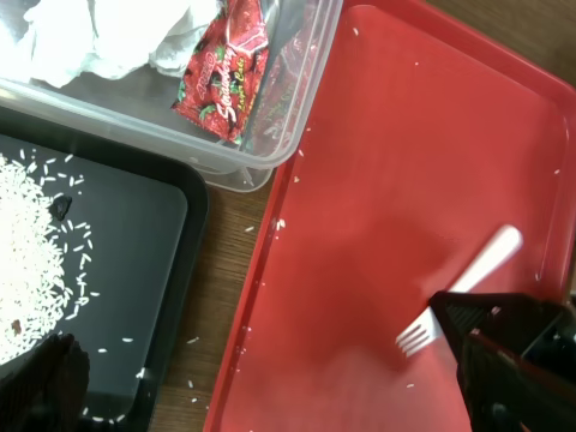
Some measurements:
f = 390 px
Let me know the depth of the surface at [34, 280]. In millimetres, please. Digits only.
239
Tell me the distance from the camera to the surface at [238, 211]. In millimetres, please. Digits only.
288
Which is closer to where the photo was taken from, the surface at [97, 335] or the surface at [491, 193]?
surface at [97, 335]
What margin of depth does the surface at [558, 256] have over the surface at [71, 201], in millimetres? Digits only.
131
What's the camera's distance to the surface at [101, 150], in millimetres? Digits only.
244
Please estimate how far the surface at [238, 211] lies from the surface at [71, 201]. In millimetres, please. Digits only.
112
